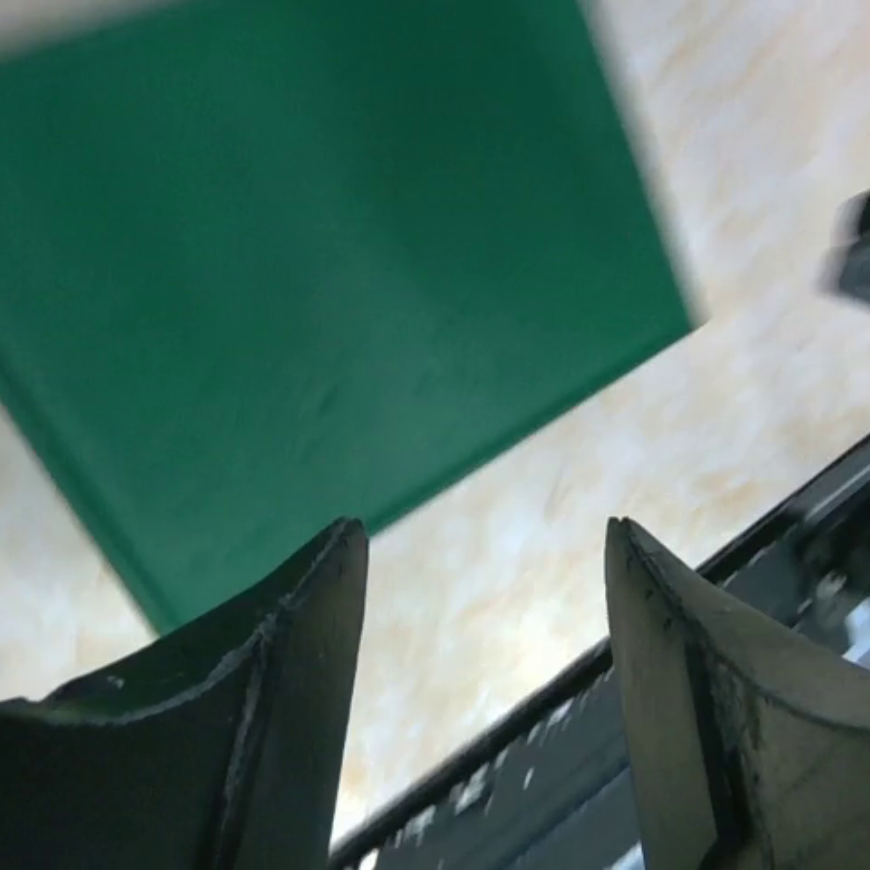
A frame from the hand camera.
- Does the TCP fall short of the spot @ (247, 272) after 0.071 m along its heading?
- yes
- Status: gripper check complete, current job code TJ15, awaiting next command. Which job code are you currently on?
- The current job code is TJ15.
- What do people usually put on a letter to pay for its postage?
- A stamp.
- What's the horizontal offset of the spot @ (247, 272) from the tool tip in this view? Report lengths in metres.
- 0.070 m to the left
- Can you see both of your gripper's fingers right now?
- Yes, both are in view.
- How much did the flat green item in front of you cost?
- I can't tell its price from here.
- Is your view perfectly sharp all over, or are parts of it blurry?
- Parts of it are blurry, including some edges of the things in view.
